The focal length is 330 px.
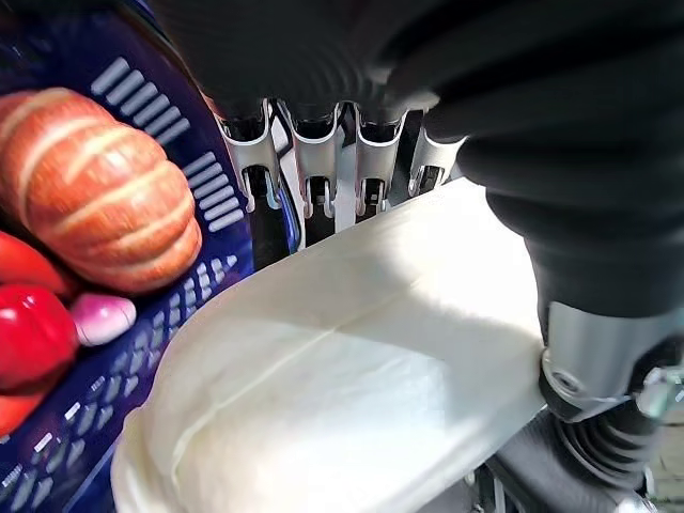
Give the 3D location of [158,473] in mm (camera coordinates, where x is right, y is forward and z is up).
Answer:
(-49, 87, -51)

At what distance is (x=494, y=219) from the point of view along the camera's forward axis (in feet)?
0.36

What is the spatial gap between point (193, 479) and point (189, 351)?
3.2 cm

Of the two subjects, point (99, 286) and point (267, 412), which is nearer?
point (267, 412)

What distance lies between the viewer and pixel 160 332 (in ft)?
1.10

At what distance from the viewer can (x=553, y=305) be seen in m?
0.07

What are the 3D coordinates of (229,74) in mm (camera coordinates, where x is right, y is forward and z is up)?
(-25, 71, 43)

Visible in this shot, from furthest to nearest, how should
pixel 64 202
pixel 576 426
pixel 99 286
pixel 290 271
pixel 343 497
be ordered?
pixel 99 286 → pixel 64 202 → pixel 576 426 → pixel 290 271 → pixel 343 497

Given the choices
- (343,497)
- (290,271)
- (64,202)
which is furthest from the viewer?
(64,202)

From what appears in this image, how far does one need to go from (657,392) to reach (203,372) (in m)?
0.11

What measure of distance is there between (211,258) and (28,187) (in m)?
0.17

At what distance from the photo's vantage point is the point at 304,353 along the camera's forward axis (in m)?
0.09

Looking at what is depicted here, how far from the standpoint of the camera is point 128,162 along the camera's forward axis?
30.0cm

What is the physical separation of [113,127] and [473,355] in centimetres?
36.0

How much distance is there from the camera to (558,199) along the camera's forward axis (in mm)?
49

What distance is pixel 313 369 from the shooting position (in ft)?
0.29

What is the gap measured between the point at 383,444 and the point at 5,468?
1.063ft

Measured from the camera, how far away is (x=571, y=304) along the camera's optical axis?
0.220 feet

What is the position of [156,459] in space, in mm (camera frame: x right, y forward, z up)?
(-49, 87, -47)

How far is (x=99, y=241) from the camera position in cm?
30.0

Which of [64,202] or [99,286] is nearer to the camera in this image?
[64,202]

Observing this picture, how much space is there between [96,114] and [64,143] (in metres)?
0.05
